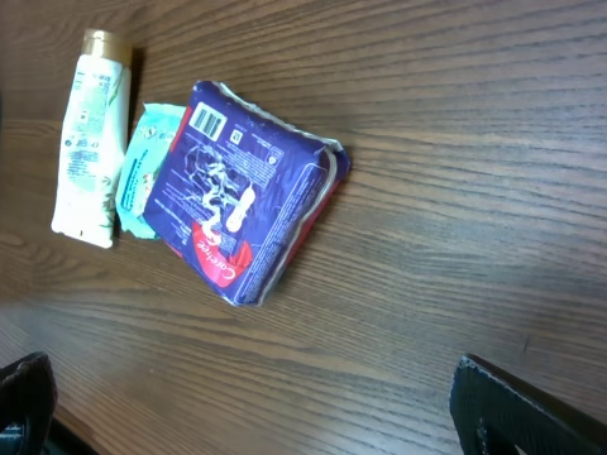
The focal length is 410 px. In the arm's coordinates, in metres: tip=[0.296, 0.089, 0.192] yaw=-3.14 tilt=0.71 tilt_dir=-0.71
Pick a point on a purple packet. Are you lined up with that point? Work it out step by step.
Purple packet: pixel (252, 172)
Spot straight below the gripper: (423, 284)
Offset right in the image: about -0.098 m
Offset up in the image: about 0.072 m
Image right, in the arm's axes = (cos(yaw), sin(yaw)) = (cos(-3.14), sin(-3.14)) = (-1.000, -0.002)
Image up, in the arm's axes = (-sin(yaw), cos(yaw)) = (0.002, -1.000)
Move = offset right * image right + offset up * image up = -0.098 * (-1.000, -0.002) + 0.072 * (0.002, -1.000) = (0.098, -0.072) m
New position = tip + move = (0.296, 0.089) + (0.098, -0.072) = (0.394, 0.017) m
Length of the move = sqrt(0.098^2 + (-0.072)^2) = 0.122 m
Lined up (within 0.02 m)? 0.122 >= 0.02, so no
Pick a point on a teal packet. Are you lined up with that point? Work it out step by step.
Teal packet: pixel (157, 127)
Spot straight below the gripper: (423, 284)
Offset right in the image: about -0.225 m
Offset up in the image: about 0.128 m
Image right, in the arm's axes = (cos(yaw), sin(yaw)) = (cos(-3.14), sin(-3.14)) = (-1.000, -0.002)
Image up, in the arm's axes = (-sin(yaw), cos(yaw)) = (0.002, -1.000)
Move = offset right * image right + offset up * image up = -0.225 * (-1.000, -0.002) + 0.128 * (0.002, -1.000) = (0.225, -0.128) m
New position = tip + move = (0.296, 0.089) + (0.225, -0.128) = (0.521, -0.039) m
Length of the move = sqrt(0.225^2 + (-0.128)^2) = 0.259 m
Lined up (within 0.02 m)? 0.259 >= 0.02, so no
